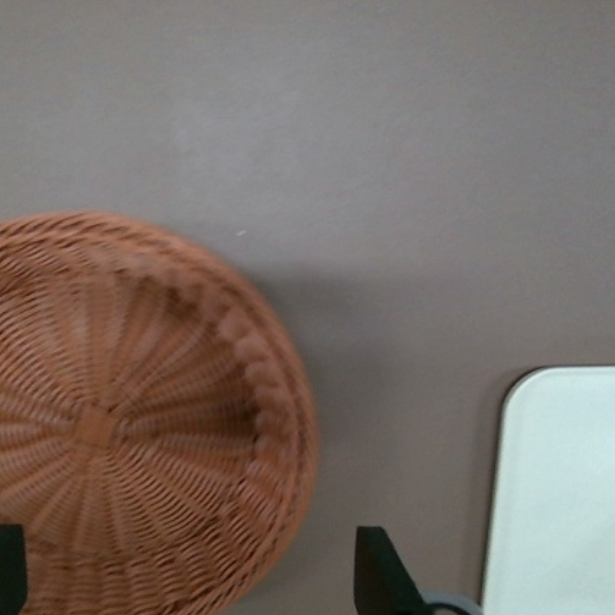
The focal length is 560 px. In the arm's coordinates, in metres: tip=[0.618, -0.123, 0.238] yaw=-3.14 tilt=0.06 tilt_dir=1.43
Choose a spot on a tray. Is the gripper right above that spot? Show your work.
Tray: at (579, 506)
Where the gripper would land: (219, 357)
Offset right in the image ≈ 0.272 m
Offset up in the image ≈ -0.122 m
Image right, in the arm's axes = (cos(yaw), sin(yaw)) = (cos(-3.14), sin(-3.14)) = (-1.000, -0.002)
Image up, in the arm's axes = (-sin(yaw), cos(yaw)) = (0.002, -1.000)
Move = offset right × image right + offset up × image up = 0.272 × (-1.000, -0.002) + (-0.122) × (0.002, -1.000) = (-0.272, 0.121) m
New position = tip + move = (0.618, -0.123) + (-0.272, 0.121) = (0.346, -0.002) m
Distance to move = √((-0.272)² + 0.121²) = 0.298 m
Lined up (within 0.02 m)? 0.298 ≥ 0.02, so no
